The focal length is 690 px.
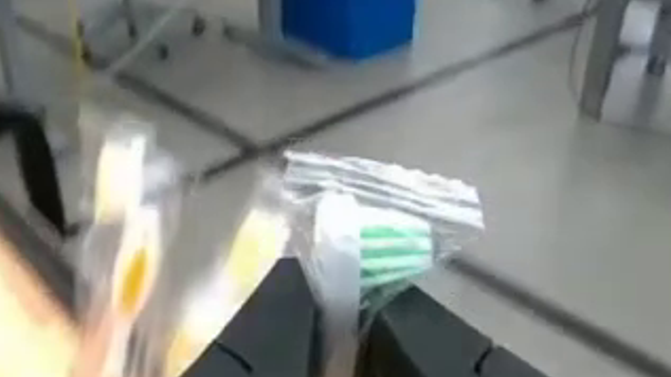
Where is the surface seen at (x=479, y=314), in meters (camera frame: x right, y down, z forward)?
(0.335, 0.298, 1.680)

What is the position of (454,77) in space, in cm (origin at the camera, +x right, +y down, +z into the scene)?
(47.9, -46.3, 289.2)

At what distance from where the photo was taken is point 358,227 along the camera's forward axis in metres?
0.089

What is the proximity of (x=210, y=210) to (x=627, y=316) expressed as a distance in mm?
1131

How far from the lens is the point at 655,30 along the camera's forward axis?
260.4 centimetres

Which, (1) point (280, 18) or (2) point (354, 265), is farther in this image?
(1) point (280, 18)

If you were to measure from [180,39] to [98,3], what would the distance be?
0.635 metres

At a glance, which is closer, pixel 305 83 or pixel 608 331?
pixel 608 331

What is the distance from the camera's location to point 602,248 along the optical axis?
6.277 ft

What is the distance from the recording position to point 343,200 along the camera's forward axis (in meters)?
0.094

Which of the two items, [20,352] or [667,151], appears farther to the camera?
[667,151]

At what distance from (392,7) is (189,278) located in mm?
2971

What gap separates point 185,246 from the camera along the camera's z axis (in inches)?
7.47

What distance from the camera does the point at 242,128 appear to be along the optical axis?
8.158 ft

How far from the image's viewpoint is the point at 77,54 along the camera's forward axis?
283.6 centimetres

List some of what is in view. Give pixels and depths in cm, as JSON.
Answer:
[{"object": "wrapped toothbrush", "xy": [375, 234], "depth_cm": 9.2}]

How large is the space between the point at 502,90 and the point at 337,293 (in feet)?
9.146

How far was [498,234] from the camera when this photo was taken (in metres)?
1.959
